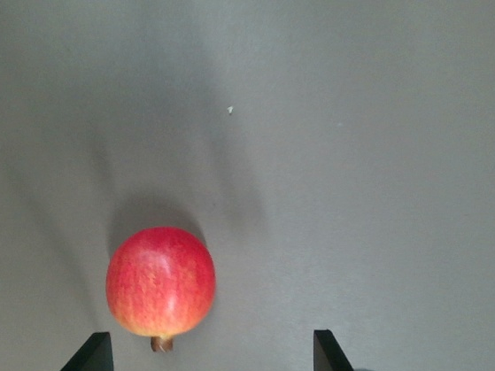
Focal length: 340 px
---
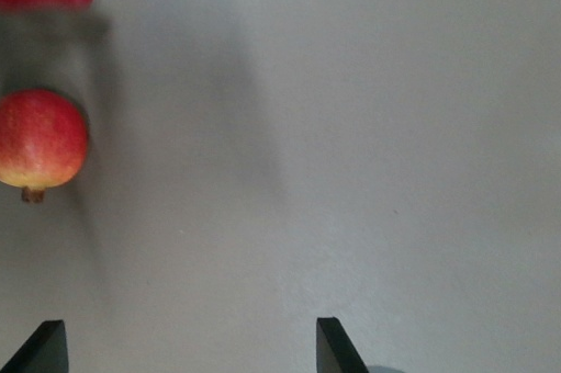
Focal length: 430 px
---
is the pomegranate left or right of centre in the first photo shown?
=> left
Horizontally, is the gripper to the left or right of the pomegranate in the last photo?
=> right
